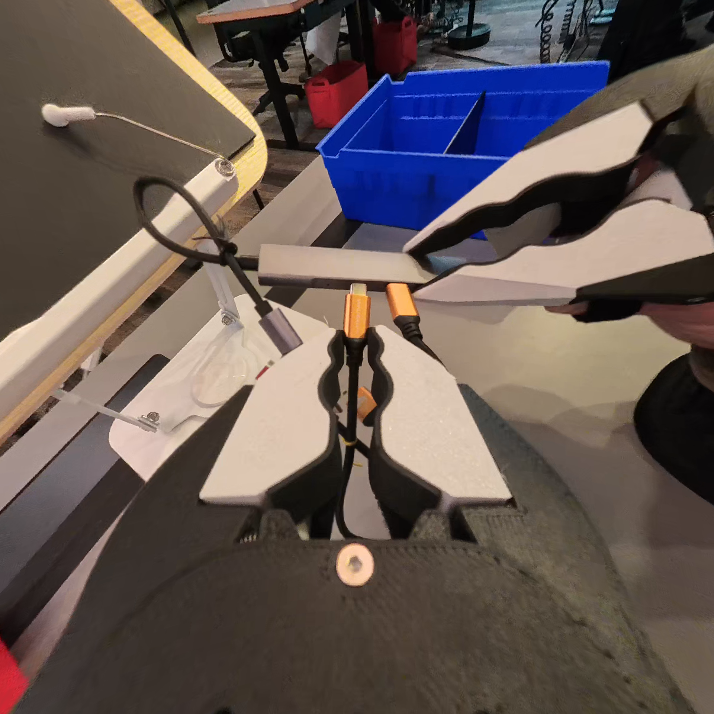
Can you tell how far point [299, 463] is from the camera in meters? Leave out the unit.
Answer:
0.07
Can you tell how far point [533, 37] is from the camera in meters? Leave out the unit.
Answer:
2.61
Can you tell how far point [229, 54] is from the camera in meters? Leave out the unit.
Answer:
2.27
Can you tell how far point [228, 27] is from the camera in meters? Leave out the unit.
Answer:
2.06
Can you tell how far point [649, 40] is from the camera in meters? Leave out the unit.
Answer:
1.68
